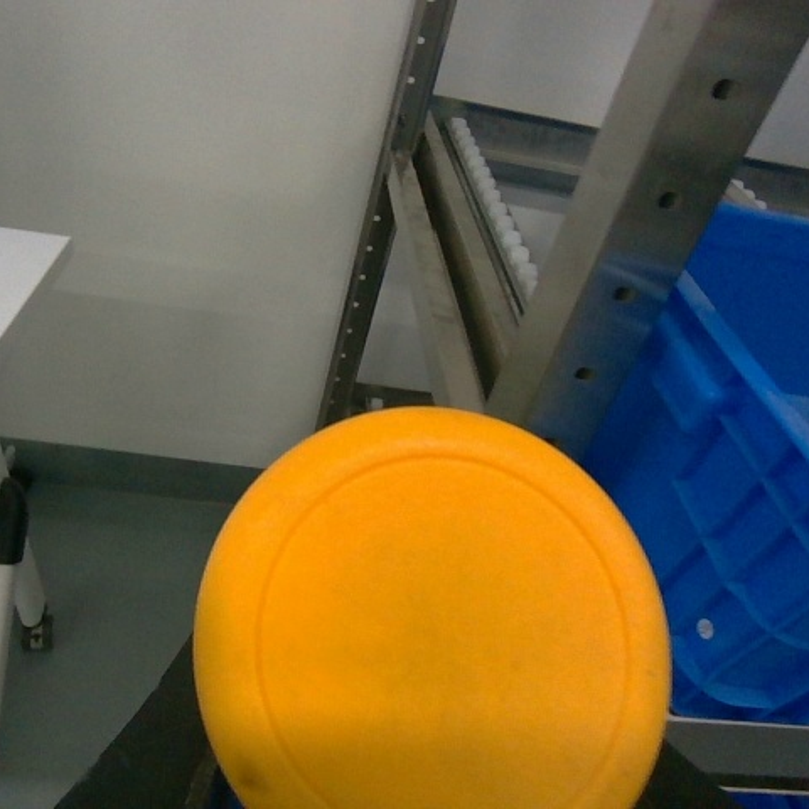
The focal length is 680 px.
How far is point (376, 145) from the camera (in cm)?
107.0
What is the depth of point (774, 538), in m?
0.313
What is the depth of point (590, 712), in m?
0.063
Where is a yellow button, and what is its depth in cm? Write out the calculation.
Location: (432, 610)
Edge pixels: (196, 607), (663, 607)
Apparent size = 663 - 196 = 467 px
True size ≈ 4.6 cm
Distance = focal length × true size / apparent size = 680 × 4.6 / 467 = 6.7 cm
